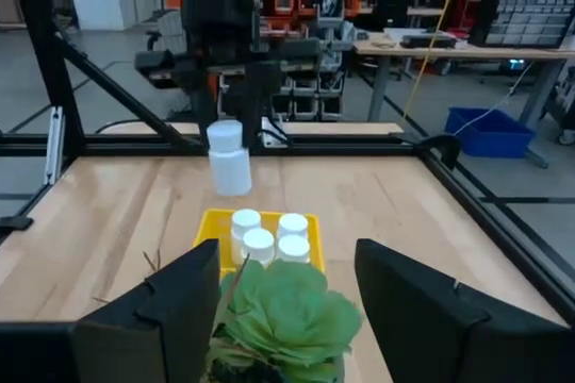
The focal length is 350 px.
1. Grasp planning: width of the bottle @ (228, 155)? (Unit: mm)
38
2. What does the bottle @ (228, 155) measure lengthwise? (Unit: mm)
76
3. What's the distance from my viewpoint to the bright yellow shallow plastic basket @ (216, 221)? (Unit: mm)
472
